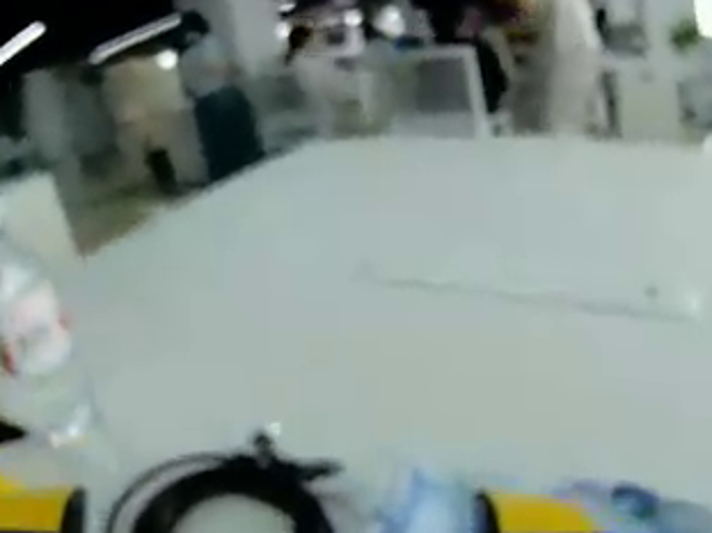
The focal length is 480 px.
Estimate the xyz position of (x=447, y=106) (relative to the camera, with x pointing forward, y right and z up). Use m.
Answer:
(1.888, 0.387, 0.646)

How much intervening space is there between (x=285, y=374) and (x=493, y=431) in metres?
0.15

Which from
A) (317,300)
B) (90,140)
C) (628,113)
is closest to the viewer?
(317,300)

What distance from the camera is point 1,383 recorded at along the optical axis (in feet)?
1.18

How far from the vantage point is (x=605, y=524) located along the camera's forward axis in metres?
0.18

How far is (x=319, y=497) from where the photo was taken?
234mm

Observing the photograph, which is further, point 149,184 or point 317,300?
point 149,184

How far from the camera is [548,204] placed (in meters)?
0.56

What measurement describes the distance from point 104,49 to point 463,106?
4.25 meters

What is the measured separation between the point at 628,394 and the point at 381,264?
0.898 feet

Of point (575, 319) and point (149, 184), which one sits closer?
point (575, 319)

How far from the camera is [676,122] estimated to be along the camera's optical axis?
2342mm

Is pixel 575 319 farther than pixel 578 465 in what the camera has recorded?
Yes

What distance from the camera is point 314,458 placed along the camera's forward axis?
0.26m

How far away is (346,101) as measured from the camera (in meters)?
3.05

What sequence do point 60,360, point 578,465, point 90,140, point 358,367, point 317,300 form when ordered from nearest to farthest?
point 578,465 → point 60,360 → point 358,367 → point 317,300 → point 90,140

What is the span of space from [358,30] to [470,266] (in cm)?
322.4

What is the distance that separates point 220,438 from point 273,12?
5.49m

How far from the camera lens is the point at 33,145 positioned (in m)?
4.08

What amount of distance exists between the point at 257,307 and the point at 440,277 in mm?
167

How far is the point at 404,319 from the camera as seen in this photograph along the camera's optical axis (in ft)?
1.26

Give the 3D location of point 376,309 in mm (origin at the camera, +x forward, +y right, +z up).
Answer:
(401, 17, -36)

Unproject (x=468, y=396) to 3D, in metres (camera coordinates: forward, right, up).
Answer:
(0.292, 0.072, -0.080)
